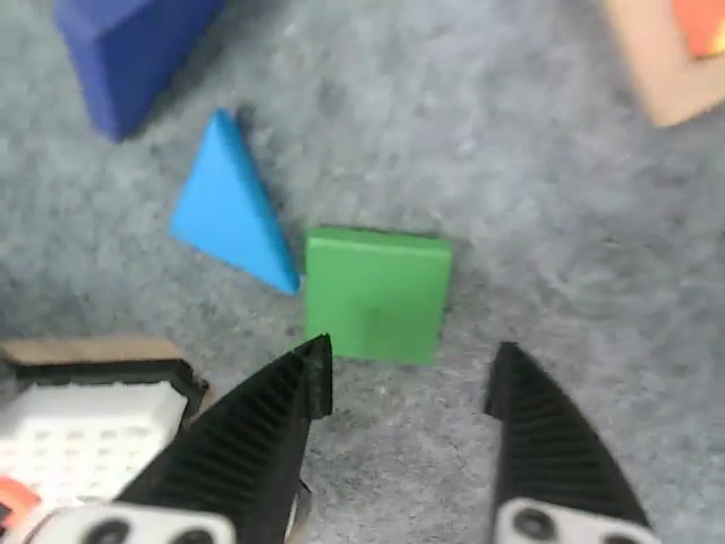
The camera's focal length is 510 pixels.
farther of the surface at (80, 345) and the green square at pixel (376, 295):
surface at (80, 345)
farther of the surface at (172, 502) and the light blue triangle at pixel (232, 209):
light blue triangle at pixel (232, 209)
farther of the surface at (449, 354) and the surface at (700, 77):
surface at (449, 354)
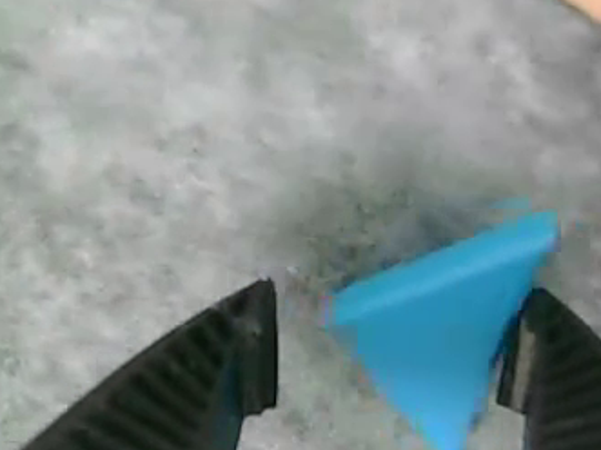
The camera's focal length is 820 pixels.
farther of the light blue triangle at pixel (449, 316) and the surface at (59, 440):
light blue triangle at pixel (449, 316)
